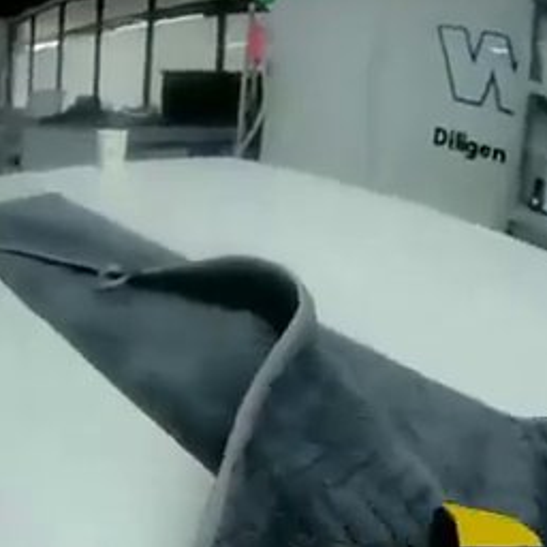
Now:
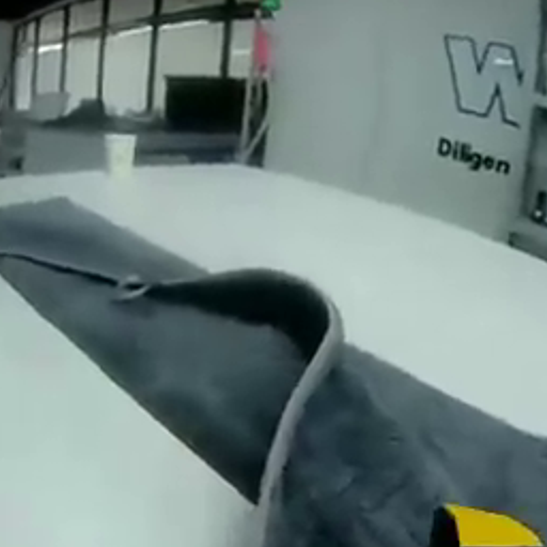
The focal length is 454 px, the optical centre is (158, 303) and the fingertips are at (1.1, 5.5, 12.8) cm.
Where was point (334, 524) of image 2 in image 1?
[295, 500]
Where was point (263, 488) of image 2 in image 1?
[224, 462]
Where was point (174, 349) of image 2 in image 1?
[152, 336]
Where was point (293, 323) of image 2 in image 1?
[270, 309]
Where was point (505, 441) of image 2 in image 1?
[481, 421]
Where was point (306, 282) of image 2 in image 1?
[280, 266]
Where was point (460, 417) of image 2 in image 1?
[438, 399]
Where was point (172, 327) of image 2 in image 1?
[151, 315]
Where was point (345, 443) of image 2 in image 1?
[311, 422]
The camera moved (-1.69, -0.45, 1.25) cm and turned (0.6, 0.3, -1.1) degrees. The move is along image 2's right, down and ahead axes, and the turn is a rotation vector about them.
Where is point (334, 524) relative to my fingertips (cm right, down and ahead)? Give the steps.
Match in image 1: (295, 500)
Lens distortion: too large to triangulate
Depth by eye ≈ 16.7 cm
Right of the camera ≈ 7.5 cm
Down from the camera ≈ 9.4 cm
From the fingertips = (right, down, depth) - fingertips = (7.5, 9.4, 16.7) - (1.1, 5.5, 12.8) = (6.4, 3.9, 3.9) cm
Is that point where the fingertips would close? no
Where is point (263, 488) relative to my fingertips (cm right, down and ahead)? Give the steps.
Match in image 1: (224, 462)
Lens distortion: too large to triangulate
Depth by eye ≈ 18.8 cm
Right of the camera ≈ 4.7 cm
Down from the camera ≈ 8.3 cm
From the fingertips = (right, down, depth) - fingertips = (4.7, 8.3, 18.8) - (1.1, 5.5, 12.8) = (3.6, 2.8, 6.0) cm
Is that point where the fingertips would close? no
